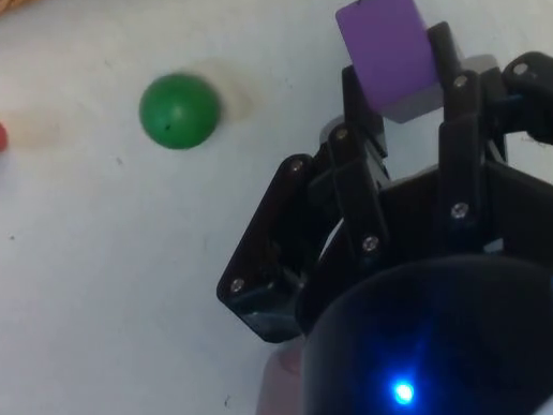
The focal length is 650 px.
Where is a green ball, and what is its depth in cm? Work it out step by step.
Position in the image: (178, 105)
Endpoints: (139, 110), (220, 110)
Size in the image = 220 - 139 = 81 px
Actual size ≈ 4.4 cm
Distance = focal length · actual size / size in the image = 650 · 4.4 / 81 = 35.3 cm
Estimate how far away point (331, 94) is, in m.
0.381
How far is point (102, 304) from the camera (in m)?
0.501
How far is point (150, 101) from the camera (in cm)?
35.4
